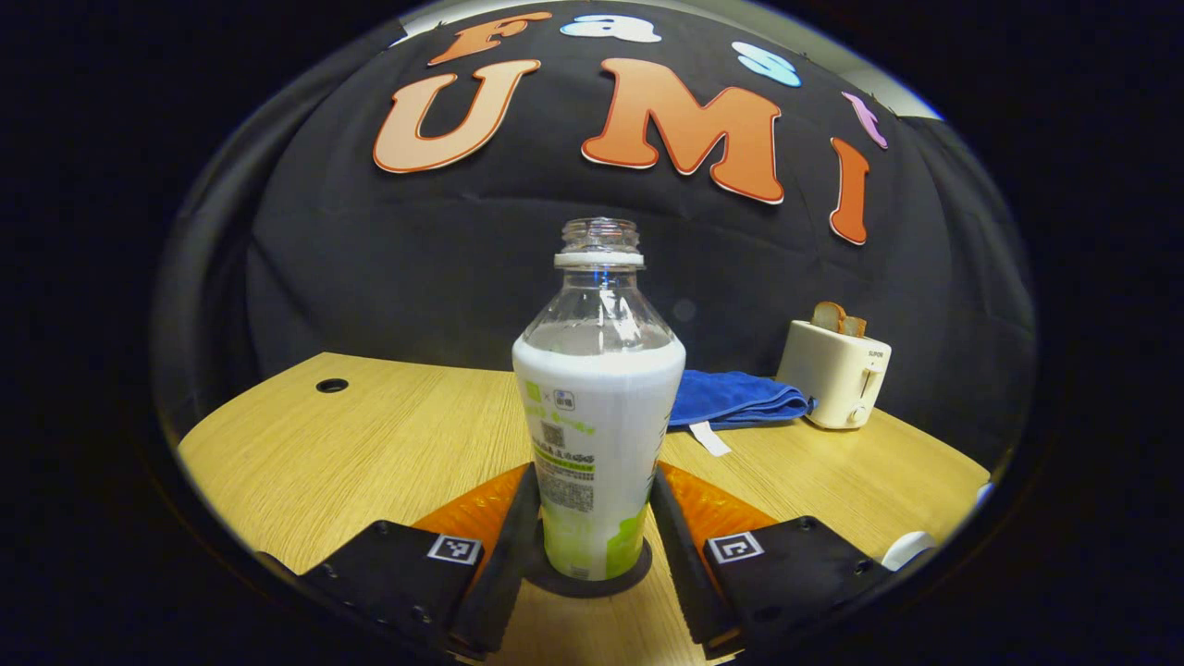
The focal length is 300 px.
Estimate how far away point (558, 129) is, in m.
0.335
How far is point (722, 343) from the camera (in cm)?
46.9
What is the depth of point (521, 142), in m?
0.340
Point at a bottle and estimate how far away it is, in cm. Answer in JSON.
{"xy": [598, 348], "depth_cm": 8.3}
